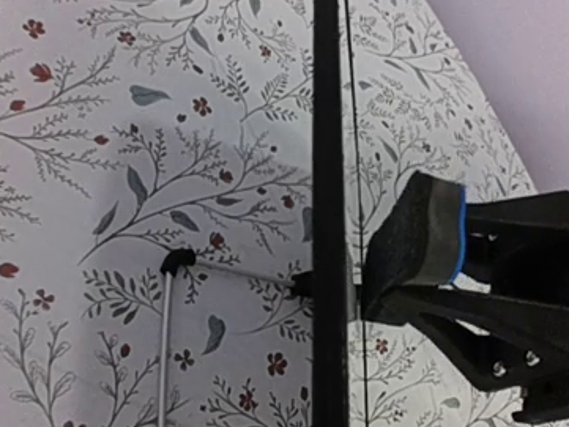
quick check: the surface at (x=293, y=109) or the surface at (x=161, y=389) closer to cam?
the surface at (x=161, y=389)

Which object, the surface at (x=76, y=317) or the surface at (x=112, y=11), has more distance to the camera?
the surface at (x=112, y=11)

From the camera, how far is the surface at (x=14, y=191)? Give it in cm.
29.4 cm

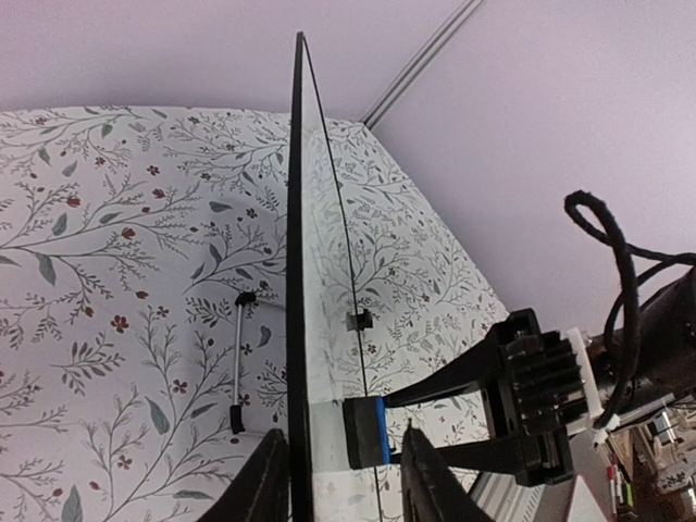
quick check: the surface at (x=420, y=295) or the surface at (x=426, y=221) closer to cam?
the surface at (x=420, y=295)

Which object, the surface at (x=477, y=429) or the surface at (x=388, y=28), has more distance to the camera?
the surface at (x=388, y=28)

From the camera, how far is the surface at (x=596, y=333)? Give it in cm.
69.5 cm

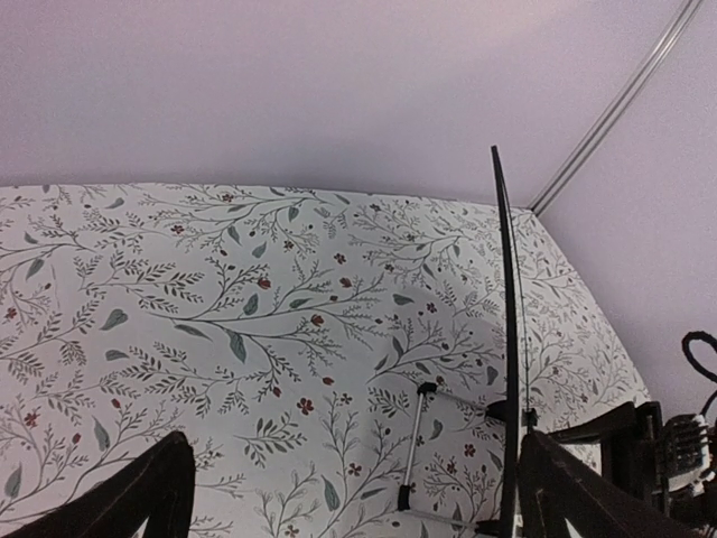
quick check: the surface at (x=344, y=460) or the surface at (x=620, y=175) closer to cam?
the surface at (x=344, y=460)

Which object, the surface at (x=84, y=430) or the surface at (x=549, y=404), has more distance to the camera?
the surface at (x=549, y=404)

From the camera, how far is the surface at (x=64, y=241)? Give it in cm.
34.8 cm

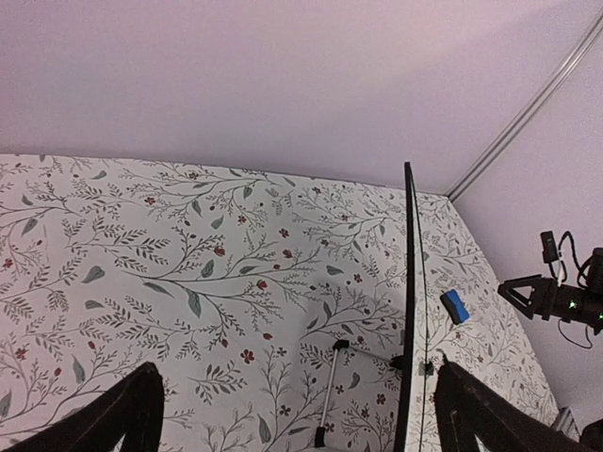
quick check: the surface at (x=334, y=40) or the surface at (x=540, y=56) closer to cam?
the surface at (x=334, y=40)

Which object, the surface at (x=45, y=307) or the surface at (x=298, y=154), has more distance to the camera?
the surface at (x=298, y=154)

From the camera, how far is the surface at (x=535, y=342)? Give it in cm.
64.4 cm

